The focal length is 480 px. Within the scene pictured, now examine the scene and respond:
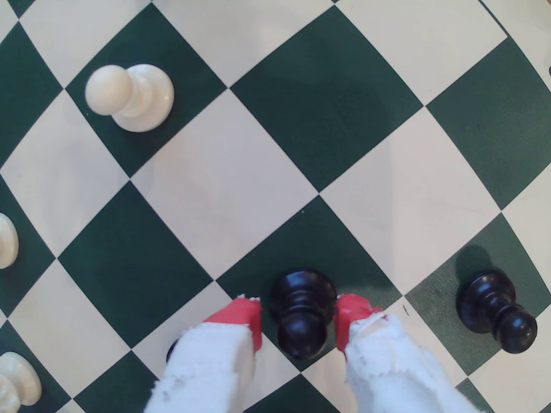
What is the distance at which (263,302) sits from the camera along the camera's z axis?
0.13 m

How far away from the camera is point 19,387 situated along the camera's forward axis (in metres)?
0.13

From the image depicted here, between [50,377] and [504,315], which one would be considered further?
[50,377]

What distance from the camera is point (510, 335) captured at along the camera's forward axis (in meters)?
0.10

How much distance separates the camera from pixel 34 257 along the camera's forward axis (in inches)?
5.24

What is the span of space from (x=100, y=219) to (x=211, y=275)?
37 mm

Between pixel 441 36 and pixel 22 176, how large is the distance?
0.13 meters

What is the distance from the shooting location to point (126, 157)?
0.415ft

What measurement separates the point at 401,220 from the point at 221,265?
5.0 cm

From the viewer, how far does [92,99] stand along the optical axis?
0.10 meters

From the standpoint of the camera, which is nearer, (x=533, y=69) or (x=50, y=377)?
(x=533, y=69)

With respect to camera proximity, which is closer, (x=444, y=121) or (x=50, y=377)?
(x=444, y=121)

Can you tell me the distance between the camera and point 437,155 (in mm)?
120

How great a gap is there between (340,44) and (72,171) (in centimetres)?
8.5

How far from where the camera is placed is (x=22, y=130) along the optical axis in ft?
0.42

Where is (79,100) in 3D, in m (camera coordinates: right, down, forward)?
(-0.058, -0.032, 0.126)

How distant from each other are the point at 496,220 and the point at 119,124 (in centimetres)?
10.8

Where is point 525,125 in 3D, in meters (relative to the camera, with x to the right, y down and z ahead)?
(0.072, -0.024, 0.117)

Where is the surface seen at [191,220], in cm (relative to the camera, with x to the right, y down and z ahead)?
(-2.3, 0.4, 12.7)

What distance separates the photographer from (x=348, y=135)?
0.398ft
